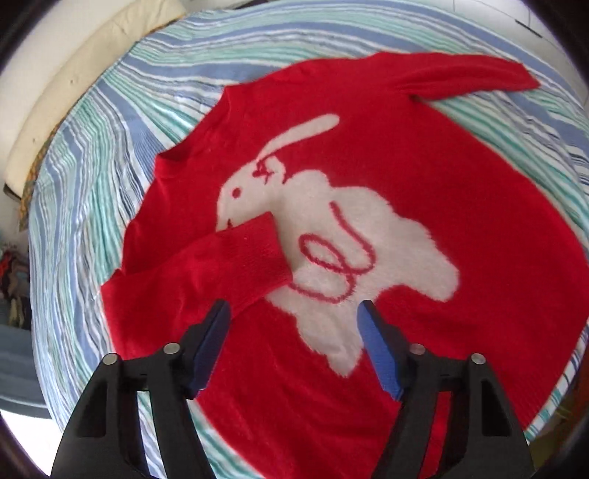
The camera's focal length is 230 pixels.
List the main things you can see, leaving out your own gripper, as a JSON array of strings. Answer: ["red sweater with a white rabbit design", "striped fabric"]
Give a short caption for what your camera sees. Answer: Partly folded garment on striped fabric
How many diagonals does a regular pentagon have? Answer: A regular pentagon has five diagonals.
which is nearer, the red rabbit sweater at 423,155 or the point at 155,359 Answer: The point at 155,359.
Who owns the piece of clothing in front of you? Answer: I can't tell who owns it from a photo.
